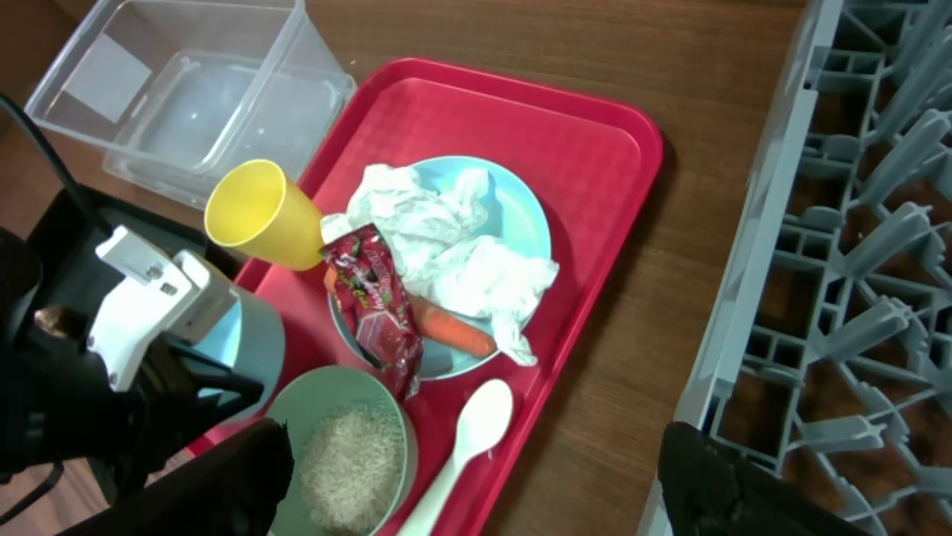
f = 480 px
Of the red shiny wrapper and the red tray, the camera is closer to the red shiny wrapper.
The overall length of the red shiny wrapper works out to twelve centimetres.
The real width of the red shiny wrapper is roughly five centimetres.
The real-world distance between the red tray at (432, 109) and the red shiny wrapper at (372, 295) is approximately twenty centimetres.
